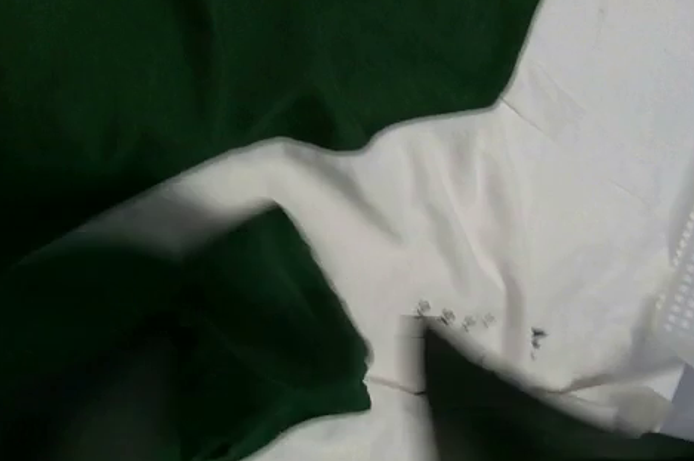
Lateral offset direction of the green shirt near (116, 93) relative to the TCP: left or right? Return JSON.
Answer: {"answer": "left"}
